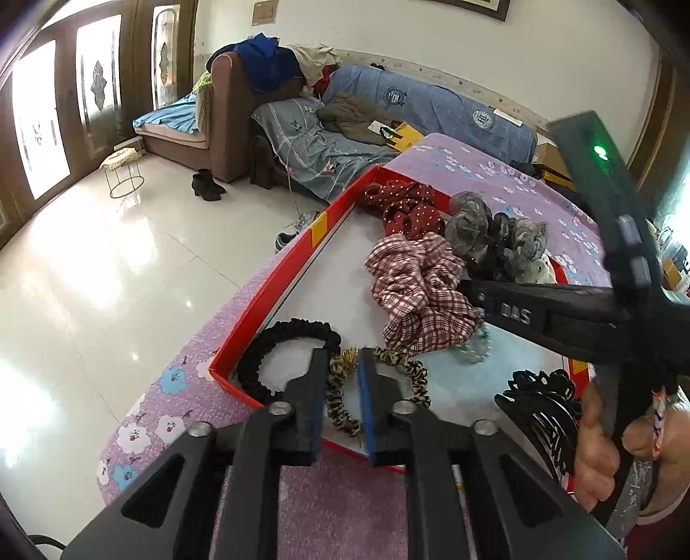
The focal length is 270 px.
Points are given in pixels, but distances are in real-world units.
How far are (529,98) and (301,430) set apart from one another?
2047 millimetres

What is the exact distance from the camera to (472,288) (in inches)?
6.32

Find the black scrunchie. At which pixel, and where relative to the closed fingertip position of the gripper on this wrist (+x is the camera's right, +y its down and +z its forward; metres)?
(286,331), offset (-0.032, -0.010, 0.017)

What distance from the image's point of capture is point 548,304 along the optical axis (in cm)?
7.4

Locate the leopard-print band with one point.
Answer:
(340, 413)

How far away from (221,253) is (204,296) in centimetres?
26.1

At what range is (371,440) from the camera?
6.7 cm

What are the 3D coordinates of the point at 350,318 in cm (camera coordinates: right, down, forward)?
(0.5, 1.9, 16.8)

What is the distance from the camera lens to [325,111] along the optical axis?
140.8 centimetres

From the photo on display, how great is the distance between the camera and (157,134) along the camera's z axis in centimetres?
155.6

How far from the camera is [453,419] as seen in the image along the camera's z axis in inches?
5.35

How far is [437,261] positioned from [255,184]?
1739mm

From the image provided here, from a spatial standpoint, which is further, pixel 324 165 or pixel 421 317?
pixel 324 165

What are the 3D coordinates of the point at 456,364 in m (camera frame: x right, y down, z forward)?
(0.075, 0.051, 0.160)

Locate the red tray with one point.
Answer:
(276, 297)

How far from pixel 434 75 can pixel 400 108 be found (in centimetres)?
43.5

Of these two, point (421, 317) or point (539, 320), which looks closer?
point (539, 320)

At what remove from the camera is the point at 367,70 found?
4.480 ft

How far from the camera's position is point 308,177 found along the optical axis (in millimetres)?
1312
